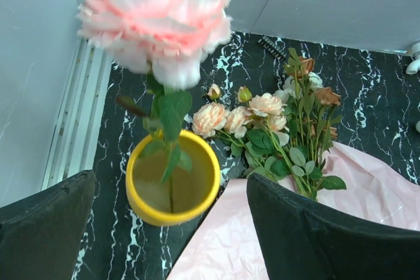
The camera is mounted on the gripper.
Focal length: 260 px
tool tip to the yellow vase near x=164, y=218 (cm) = 9.0
